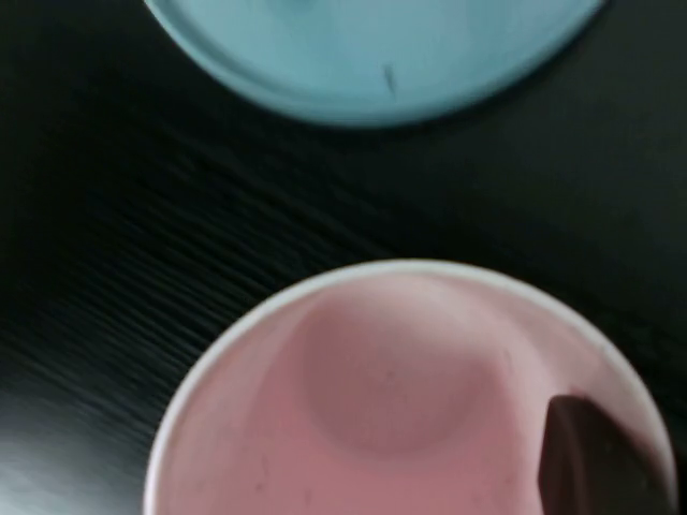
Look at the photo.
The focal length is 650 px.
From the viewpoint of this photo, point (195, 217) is 24.6 cm away.
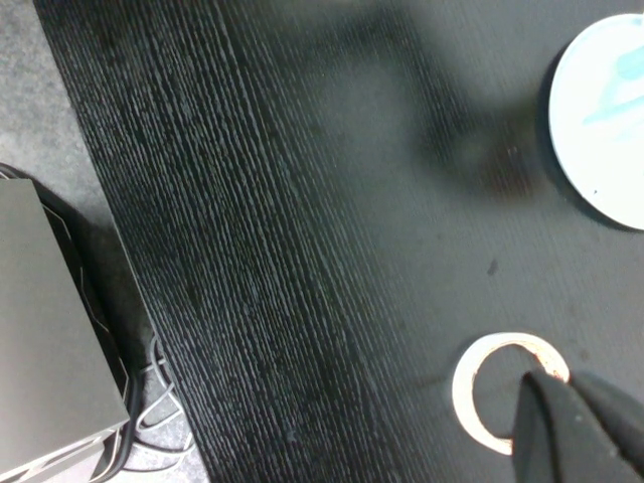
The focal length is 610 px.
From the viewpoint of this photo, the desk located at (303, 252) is 45.7 cm away.
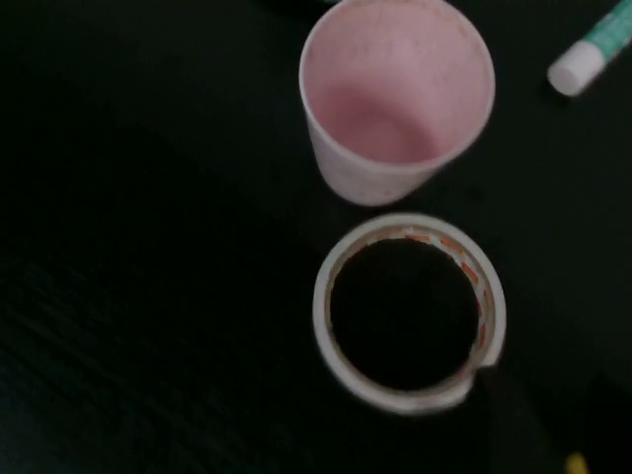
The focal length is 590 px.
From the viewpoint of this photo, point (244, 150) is 32.2 cm away.
